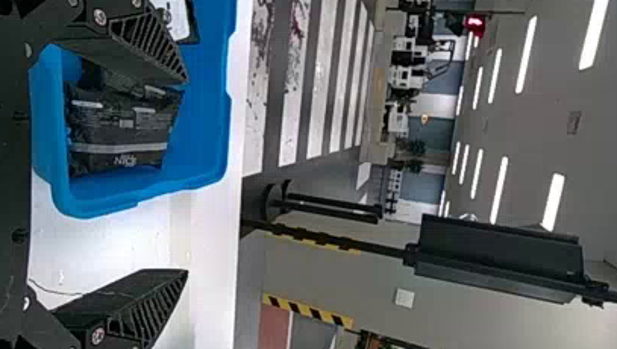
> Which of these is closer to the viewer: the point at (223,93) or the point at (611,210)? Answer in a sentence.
The point at (223,93) and the point at (611,210) differ in depth, and the closer of them is the point at (223,93).
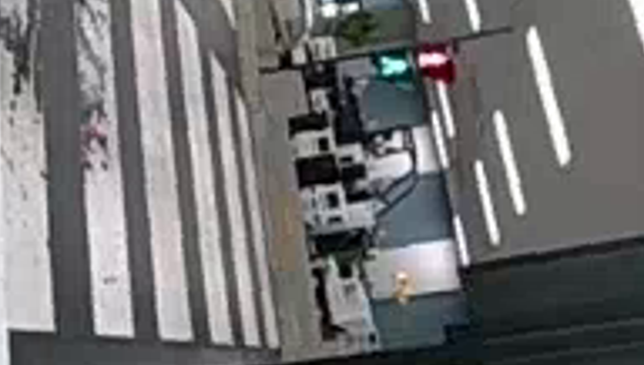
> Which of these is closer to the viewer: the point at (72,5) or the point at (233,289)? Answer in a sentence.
The point at (72,5) and the point at (233,289) differ in depth, and the closer of them is the point at (72,5).
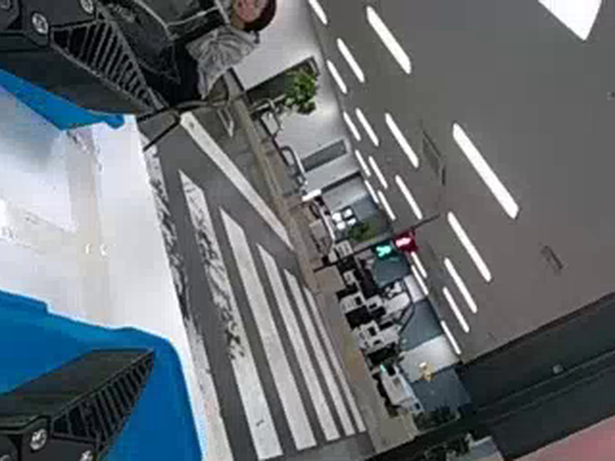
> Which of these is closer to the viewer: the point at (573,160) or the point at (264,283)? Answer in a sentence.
The point at (573,160) and the point at (264,283) differ in depth, and the closer of them is the point at (573,160).
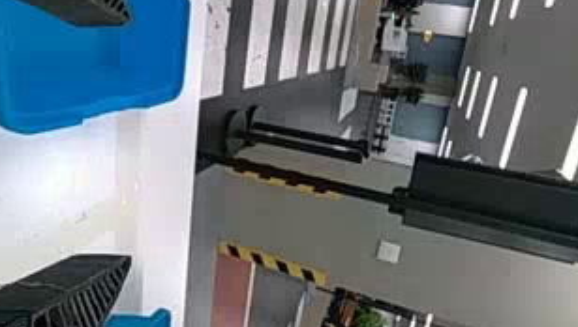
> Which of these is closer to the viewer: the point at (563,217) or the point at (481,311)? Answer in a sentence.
The point at (563,217) and the point at (481,311) differ in depth, and the closer of them is the point at (563,217).
